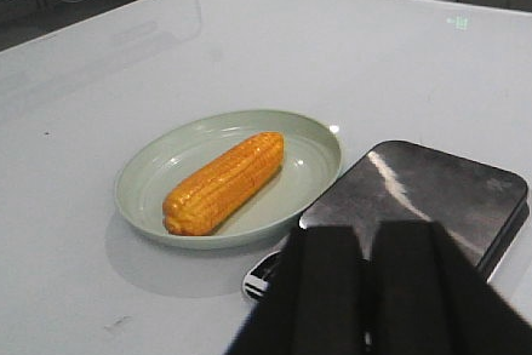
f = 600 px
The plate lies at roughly 57.4 cm from the camera.
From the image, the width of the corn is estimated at 4.3 cm.
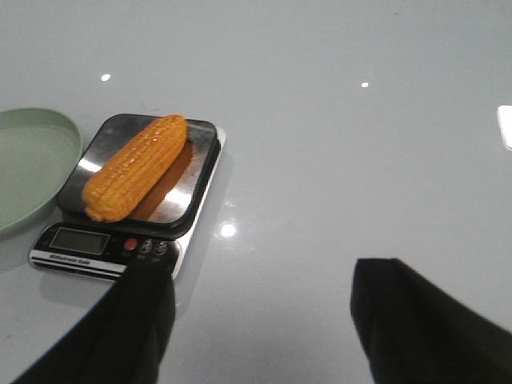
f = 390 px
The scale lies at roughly 36.8 cm from the camera.
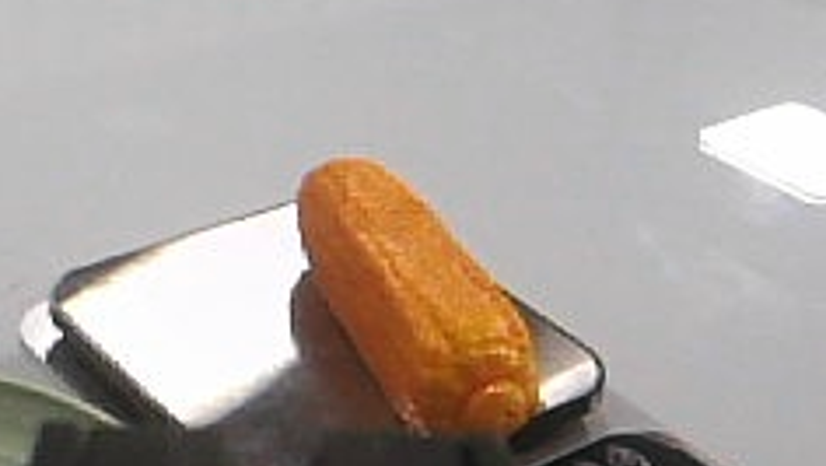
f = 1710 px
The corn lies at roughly 48.8 cm from the camera.
